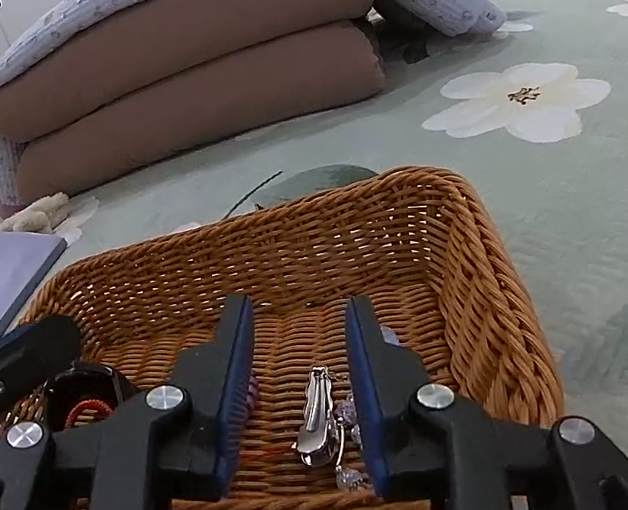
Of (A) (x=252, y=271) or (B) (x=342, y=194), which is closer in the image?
(B) (x=342, y=194)

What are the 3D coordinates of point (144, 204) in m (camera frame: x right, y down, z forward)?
(-0.203, -0.057, 0.535)

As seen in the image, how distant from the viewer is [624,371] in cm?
17.8

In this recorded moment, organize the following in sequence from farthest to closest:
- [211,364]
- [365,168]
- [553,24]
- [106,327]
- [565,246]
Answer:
[553,24] > [365,168] > [106,327] > [565,246] > [211,364]

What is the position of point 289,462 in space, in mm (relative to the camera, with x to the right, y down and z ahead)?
(-10, 95, 198)

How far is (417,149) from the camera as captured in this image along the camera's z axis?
411mm

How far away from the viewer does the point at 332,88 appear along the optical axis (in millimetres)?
552

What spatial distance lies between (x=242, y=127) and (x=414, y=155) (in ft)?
0.905

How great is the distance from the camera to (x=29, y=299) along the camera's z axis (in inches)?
17.40

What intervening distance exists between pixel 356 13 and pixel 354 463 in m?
0.547

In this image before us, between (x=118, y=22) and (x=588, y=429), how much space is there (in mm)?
651

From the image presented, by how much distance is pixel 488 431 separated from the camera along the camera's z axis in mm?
74

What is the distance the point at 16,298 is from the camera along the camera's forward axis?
0.426 meters

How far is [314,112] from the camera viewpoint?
579 millimetres

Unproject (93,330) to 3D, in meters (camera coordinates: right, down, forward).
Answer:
(-0.157, 0.059, 0.310)

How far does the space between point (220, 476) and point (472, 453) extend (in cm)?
4.1

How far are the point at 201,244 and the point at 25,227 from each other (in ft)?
1.268

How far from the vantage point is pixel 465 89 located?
1.583 feet

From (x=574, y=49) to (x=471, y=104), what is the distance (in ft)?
0.611

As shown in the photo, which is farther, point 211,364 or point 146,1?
point 146,1

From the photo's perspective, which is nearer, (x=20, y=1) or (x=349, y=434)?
(x=349, y=434)

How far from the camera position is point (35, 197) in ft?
2.173

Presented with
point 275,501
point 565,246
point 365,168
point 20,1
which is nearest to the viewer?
point 275,501
